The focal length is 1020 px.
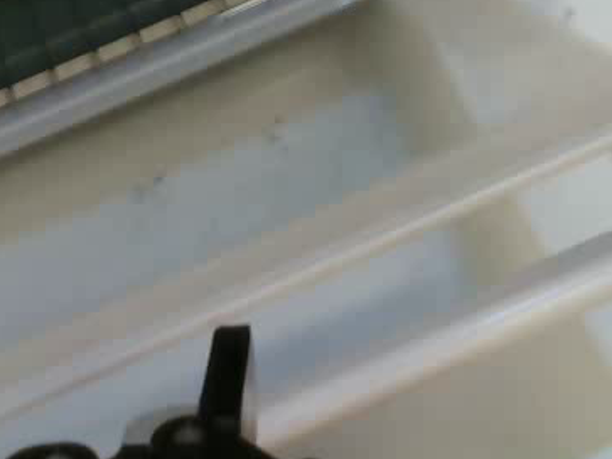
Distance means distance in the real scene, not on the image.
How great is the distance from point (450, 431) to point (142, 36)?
0.245 meters

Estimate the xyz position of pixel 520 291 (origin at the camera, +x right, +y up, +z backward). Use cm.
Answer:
(7.1, -2.0, -34.0)

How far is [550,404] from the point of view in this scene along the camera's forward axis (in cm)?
41.6

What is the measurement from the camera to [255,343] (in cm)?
45.8

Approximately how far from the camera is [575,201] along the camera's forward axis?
0.460m

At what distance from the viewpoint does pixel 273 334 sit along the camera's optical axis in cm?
45.8

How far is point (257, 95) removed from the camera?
523mm

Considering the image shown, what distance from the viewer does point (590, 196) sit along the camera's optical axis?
1.507 ft

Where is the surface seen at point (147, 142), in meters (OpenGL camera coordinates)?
(-0.082, 0.045, -0.522)

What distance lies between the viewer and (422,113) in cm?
49.4

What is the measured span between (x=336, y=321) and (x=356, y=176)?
0.073m

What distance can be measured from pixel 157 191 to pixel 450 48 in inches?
6.41

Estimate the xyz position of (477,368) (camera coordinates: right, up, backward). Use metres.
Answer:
(0.072, -0.058, -0.430)

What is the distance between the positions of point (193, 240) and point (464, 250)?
128mm

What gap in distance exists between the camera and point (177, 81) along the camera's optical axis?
0.538 meters

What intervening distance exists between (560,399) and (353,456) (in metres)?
0.086

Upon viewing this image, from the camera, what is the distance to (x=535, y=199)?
0.464 meters

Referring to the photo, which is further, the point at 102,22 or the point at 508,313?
the point at 102,22

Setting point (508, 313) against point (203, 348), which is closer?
point (508, 313)

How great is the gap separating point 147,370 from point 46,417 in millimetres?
49

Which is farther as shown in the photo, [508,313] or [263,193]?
[263,193]
